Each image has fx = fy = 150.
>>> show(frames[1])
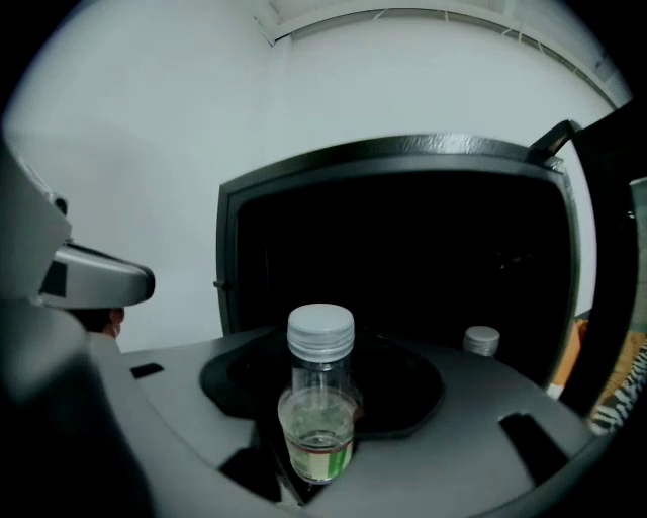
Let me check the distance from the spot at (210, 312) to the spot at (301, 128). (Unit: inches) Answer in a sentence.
The segment joining the spot at (210, 312) and the spot at (301, 128) has a length of 29.5 inches.
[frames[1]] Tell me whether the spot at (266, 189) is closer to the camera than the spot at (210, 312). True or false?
True.
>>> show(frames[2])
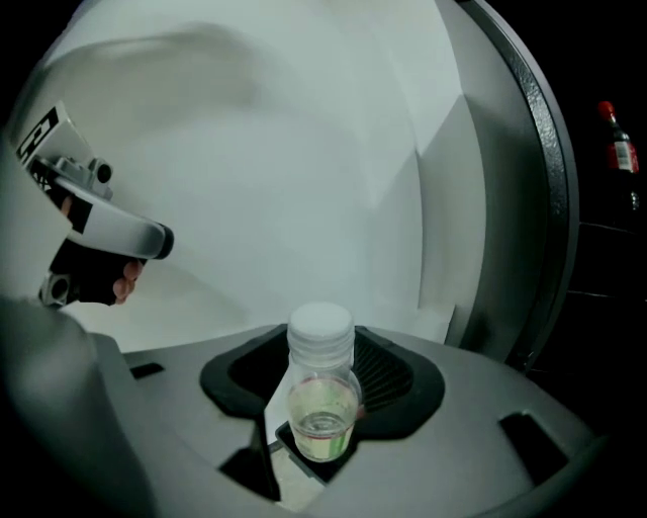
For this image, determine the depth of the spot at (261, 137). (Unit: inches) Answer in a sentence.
The distance between the lens and the spot at (261, 137) is 9.1 inches.
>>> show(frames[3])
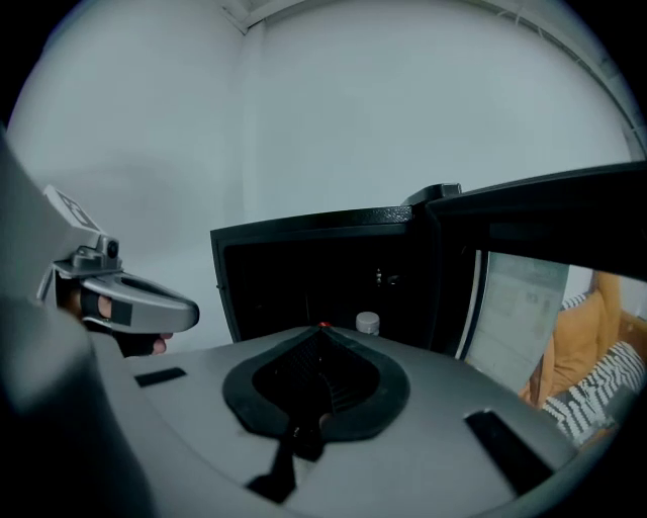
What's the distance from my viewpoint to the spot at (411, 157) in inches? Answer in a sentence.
The spot at (411, 157) lies at roughly 16.4 inches from the camera.
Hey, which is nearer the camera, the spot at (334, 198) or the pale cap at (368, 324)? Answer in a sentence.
Weighing the spot at (334, 198) against the pale cap at (368, 324) for camera distance, the nearer is the pale cap at (368, 324).
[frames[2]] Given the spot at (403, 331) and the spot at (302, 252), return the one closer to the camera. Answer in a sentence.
Between the spot at (302, 252) and the spot at (403, 331), the nearer to the camera turns out to be the spot at (302, 252).
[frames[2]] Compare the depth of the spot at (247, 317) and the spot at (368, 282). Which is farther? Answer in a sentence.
When the spot at (247, 317) and the spot at (368, 282) are compared by camera distance, the farther is the spot at (368, 282).
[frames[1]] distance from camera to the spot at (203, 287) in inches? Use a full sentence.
The distance from the camera to the spot at (203, 287) comes out to 16.3 inches.
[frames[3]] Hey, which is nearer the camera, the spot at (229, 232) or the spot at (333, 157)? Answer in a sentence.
In the depth comparison of the spot at (229, 232) and the spot at (333, 157), the closer one is the spot at (229, 232).
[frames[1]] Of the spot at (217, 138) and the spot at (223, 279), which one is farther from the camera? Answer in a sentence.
Comparing how far the spot at (223, 279) and the spot at (217, 138) are from the camera, the farther is the spot at (217, 138).
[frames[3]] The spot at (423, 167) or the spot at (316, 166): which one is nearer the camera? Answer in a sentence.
Between the spot at (423, 167) and the spot at (316, 166), the one that comes first in depth is the spot at (423, 167).
